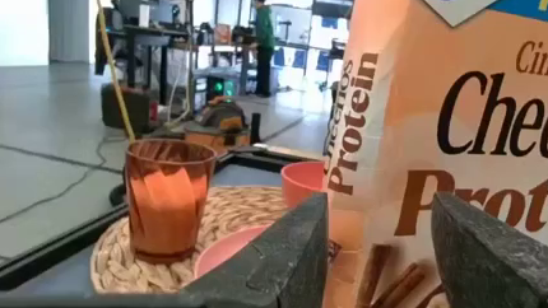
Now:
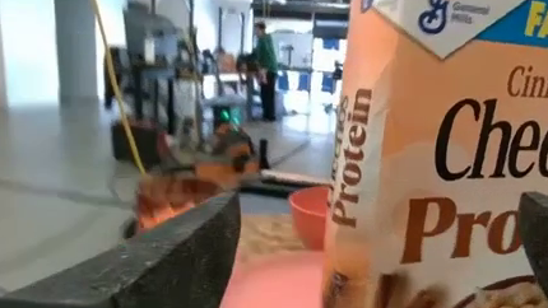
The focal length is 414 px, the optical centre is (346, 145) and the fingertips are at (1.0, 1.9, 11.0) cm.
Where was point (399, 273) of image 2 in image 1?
[393, 245]
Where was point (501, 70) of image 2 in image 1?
[511, 44]
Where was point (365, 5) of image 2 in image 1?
out of view
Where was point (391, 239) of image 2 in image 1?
[387, 210]
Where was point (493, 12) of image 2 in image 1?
out of view
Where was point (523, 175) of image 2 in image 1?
[523, 154]
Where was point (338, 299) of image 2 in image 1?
[330, 267]
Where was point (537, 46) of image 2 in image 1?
out of view
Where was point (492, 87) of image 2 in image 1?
[501, 60]
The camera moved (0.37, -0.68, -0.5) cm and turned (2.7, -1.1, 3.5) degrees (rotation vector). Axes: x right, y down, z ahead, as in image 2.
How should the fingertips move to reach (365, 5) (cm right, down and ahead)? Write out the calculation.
In image 1: out of view, so can't triangulate
Depth by eye ≈ 19.0 cm
Right of the camera = (x - centre x) * depth / focal length = (365 - 346) * 19.0 / 414 = 0.9 cm
Down from the camera = (y - centre y) * depth / focal length = (5 - 145) * 19.0 / 414 = -6.4 cm
From the fingertips = (right, down, depth) - fingertips = (0.9, -6.4, 19.0) - (1.0, 1.9, 11.0) = (-0.1, -8.3, 8.0) cm
Between the fingers? no
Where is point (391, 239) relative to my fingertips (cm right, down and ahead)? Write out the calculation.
In image 1: (387, 210)
Lens distortion: small
Without the rotation = (387, 210) rotated by (-2.7, 1.1, -3.5) degrees = (400, 227)
Parallax in y = 227 - 239 = -12 px
Pixels from centre = 227 - 145 = 82 px
Depth = (focal length * move down - pixels from centre * move ahead) / parallax = (414 * (-0.68) - 82 * (-0.5)) / (-12) = (-281.52 - (-41)) / (-12) = -240.52 / (-12) = 20.0 cm
Right of the camera = (x - centre x) * depth / focal length = (391 - 346) * 20.0 / 414 = 2.2 cm
Down from the camera = (y - centre y) * depth / focal length = (239 - 145) * 20.0 / 414 = 4.5 cm
From the fingertips = (right, down, depth) - fingertips = (2.2, 4.5, 20.0) - (1.0, 1.9, 11.0) = (1.2, 2.6, 9.0) cm
Between the fingers? no
